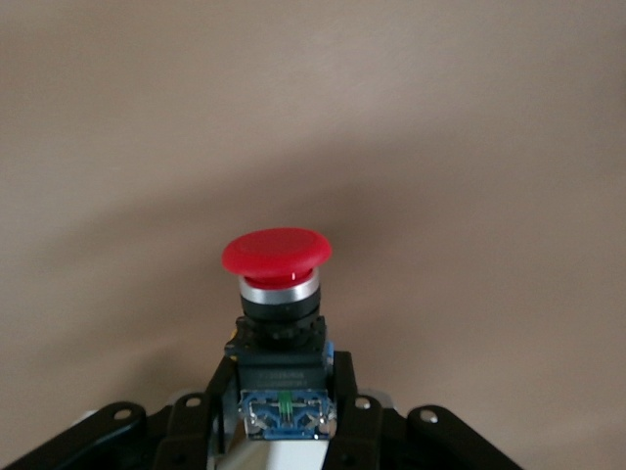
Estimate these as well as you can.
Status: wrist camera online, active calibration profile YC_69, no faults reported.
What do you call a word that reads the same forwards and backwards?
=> It is called a palindrome.
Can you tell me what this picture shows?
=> A red mushroom-shaped push button with a silver collar and a black and blue body sits between black gripper fingers in front of a plain beige surface.
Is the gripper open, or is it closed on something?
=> Closed on something
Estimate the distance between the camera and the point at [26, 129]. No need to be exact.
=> About 380 mm.
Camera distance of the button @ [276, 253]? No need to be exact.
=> About 130 mm.
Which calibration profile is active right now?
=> YC_69
